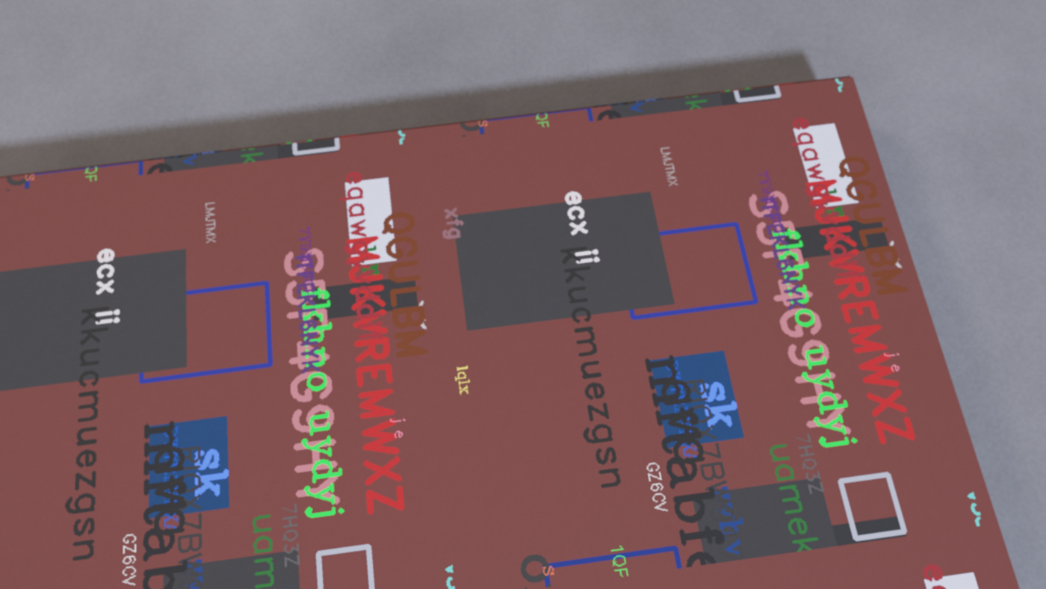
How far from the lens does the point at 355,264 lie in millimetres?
195

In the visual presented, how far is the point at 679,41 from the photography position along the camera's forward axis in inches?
9.18

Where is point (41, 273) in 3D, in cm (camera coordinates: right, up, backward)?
(-8.5, 0.4, -19.4)

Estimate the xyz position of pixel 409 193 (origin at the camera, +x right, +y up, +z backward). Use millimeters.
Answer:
(-21, 18, -201)

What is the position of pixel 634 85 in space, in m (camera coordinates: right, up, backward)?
(0.023, 0.043, -0.228)

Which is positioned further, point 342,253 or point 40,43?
point 40,43

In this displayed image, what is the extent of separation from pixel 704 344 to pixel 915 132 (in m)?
0.073

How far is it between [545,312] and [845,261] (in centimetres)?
5.4

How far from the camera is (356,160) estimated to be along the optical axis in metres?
0.204

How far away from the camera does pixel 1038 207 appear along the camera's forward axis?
0.216 m

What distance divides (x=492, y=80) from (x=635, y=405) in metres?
0.082

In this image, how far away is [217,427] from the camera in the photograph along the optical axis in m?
0.182

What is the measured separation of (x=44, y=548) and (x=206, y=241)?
5.8 centimetres

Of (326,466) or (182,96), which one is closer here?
(326,466)

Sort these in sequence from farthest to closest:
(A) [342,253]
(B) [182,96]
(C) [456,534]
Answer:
1. (B) [182,96]
2. (A) [342,253]
3. (C) [456,534]

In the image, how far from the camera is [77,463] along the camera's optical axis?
0.180 metres

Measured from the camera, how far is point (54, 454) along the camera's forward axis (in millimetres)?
180

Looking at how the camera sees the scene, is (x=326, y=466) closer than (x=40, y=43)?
Yes

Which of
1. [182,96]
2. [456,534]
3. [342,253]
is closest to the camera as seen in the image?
[456,534]

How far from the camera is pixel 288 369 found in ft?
0.611

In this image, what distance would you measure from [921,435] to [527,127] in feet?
0.291

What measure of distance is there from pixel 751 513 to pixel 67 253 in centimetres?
12.7

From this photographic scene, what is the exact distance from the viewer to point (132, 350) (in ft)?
0.617
